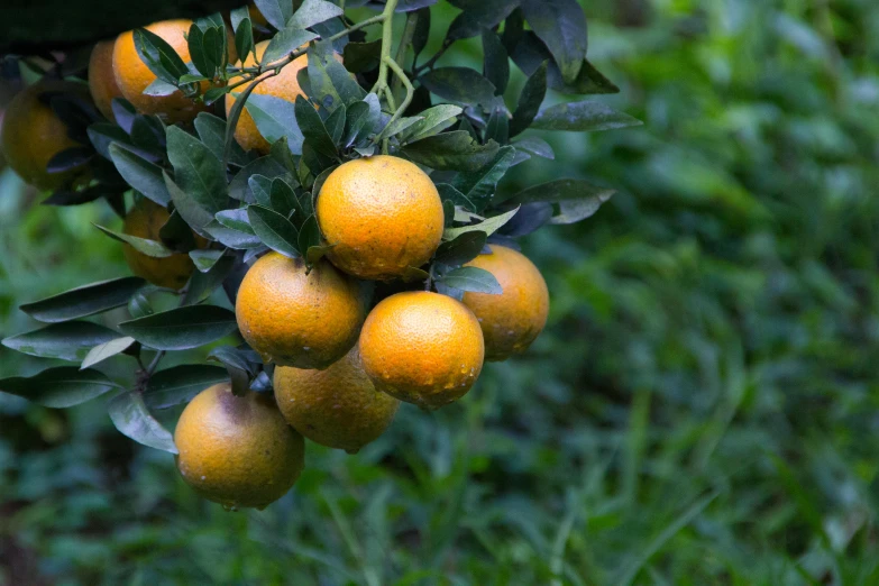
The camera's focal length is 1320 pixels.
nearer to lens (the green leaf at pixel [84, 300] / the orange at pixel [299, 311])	The orange
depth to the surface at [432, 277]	68 centimetres
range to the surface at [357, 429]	72 centimetres
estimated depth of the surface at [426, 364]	65 centimetres
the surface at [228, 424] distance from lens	73 centimetres
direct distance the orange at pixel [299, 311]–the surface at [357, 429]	10 centimetres
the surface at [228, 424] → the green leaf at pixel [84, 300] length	12 centimetres
